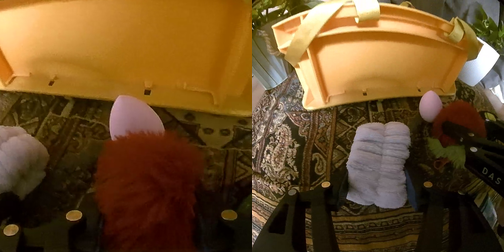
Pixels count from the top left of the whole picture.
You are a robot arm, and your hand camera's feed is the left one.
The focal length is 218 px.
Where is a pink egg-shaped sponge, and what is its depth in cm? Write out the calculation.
Position in the image: (135, 120)
Endpoints: (109, 118), (155, 112)
Span in the image = √((155 - 109)² + (118 - 112)²) = 46 px
Physical span ≈ 3.0 cm
Depth = focal length × physical span / span in the image = 218 × 3.0 / 46 = 14.2 cm
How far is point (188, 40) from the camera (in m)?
0.137
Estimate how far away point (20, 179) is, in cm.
12.1
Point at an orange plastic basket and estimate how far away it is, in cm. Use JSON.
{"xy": [119, 30], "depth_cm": 13.9}
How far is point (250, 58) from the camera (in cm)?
13.9
